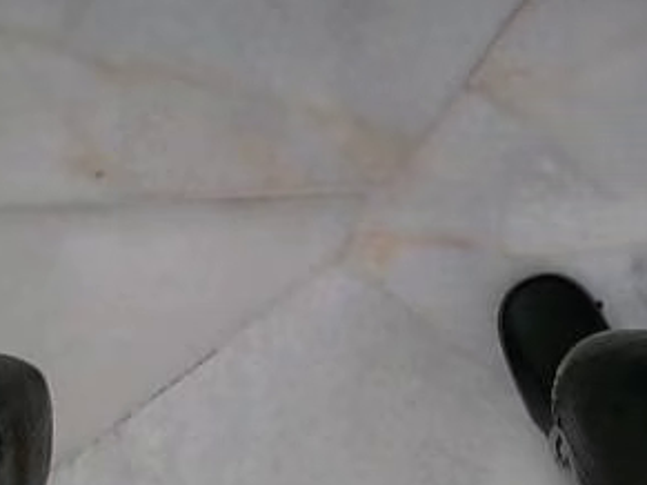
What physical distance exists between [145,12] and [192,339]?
0.241 metres

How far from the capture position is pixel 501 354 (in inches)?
24.95

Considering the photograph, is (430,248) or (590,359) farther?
(430,248)

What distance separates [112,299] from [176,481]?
0.148 m

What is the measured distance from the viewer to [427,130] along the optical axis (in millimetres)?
639

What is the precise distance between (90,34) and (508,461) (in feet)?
1.419

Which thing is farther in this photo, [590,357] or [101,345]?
[101,345]

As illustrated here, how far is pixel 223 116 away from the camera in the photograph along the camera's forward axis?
2.160ft

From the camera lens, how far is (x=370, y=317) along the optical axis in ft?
2.118

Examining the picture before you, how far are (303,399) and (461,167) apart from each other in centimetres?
19.8

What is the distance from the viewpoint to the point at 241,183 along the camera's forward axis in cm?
65.7

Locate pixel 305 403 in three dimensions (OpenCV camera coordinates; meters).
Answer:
(-0.013, 0.119, 0.653)

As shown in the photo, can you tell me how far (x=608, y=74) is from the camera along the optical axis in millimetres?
625

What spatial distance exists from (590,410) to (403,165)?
55.1 cm

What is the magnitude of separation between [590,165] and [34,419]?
1.898 ft

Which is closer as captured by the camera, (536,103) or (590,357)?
(590,357)

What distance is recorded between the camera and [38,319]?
68.4cm

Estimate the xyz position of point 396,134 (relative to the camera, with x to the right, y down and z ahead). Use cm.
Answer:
(5.0, -7.3, 64.2)

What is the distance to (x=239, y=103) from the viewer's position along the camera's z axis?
2.153 feet

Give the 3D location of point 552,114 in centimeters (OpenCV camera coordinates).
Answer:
(15.3, -8.4, 62.9)

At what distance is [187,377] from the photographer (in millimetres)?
665
